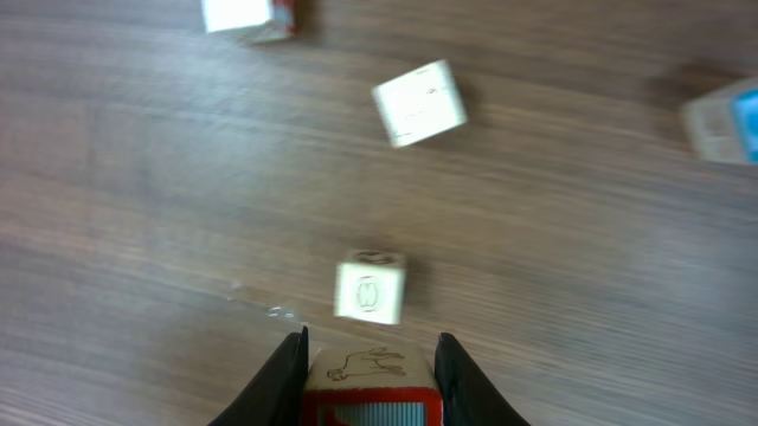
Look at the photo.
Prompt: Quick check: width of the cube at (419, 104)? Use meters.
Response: 0.035

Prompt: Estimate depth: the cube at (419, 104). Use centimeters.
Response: 17.4

